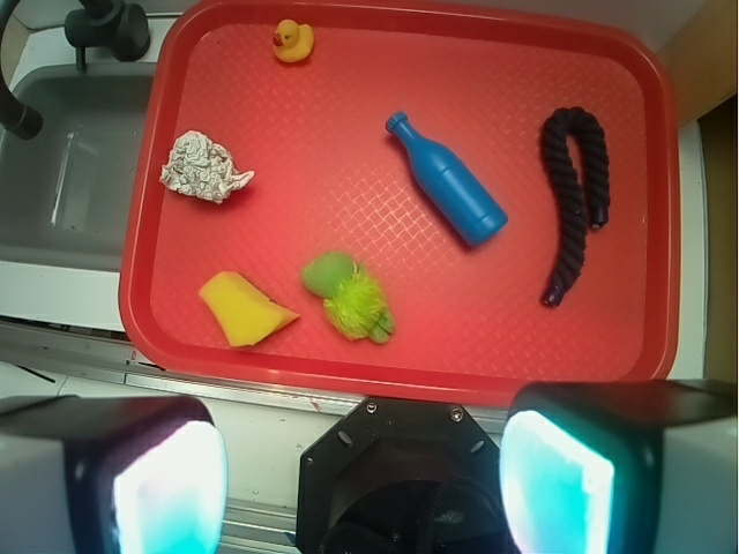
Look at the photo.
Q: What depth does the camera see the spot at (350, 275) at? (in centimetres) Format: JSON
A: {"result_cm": 25.9}
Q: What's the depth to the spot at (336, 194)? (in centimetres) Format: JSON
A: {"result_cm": 29.6}
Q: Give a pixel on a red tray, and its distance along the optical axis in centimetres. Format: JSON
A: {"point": [646, 173], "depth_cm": 28.6}
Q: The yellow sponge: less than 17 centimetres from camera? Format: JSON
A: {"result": false}
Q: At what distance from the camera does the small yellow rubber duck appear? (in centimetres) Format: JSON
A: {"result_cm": 29.1}
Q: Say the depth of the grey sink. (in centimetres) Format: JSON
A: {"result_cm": 32.1}
